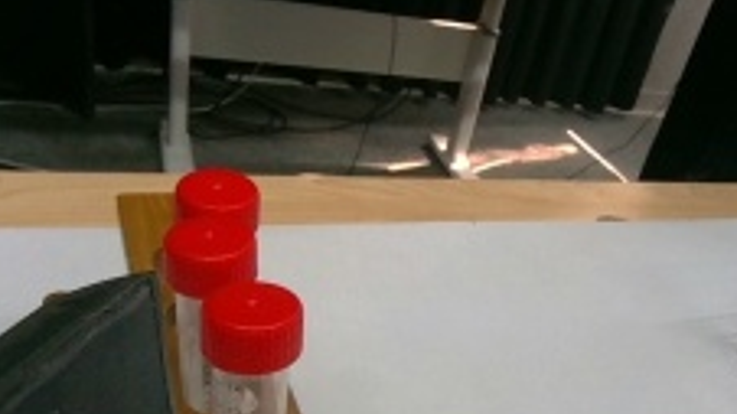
If I'm looking through this camera, how far away is the red cap at pixel (x=249, y=314) (millimeters)? Roughly is fine. Use a full sentence.
The red cap at pixel (x=249, y=314) sits 143 mm from the camera.
how wide would u say the red cap at pixel (x=249, y=314) is
Report lengths in millimeters. Roughly is fine. Use a full sentence.
Width-wise, the red cap at pixel (x=249, y=314) comes in at 19 mm.
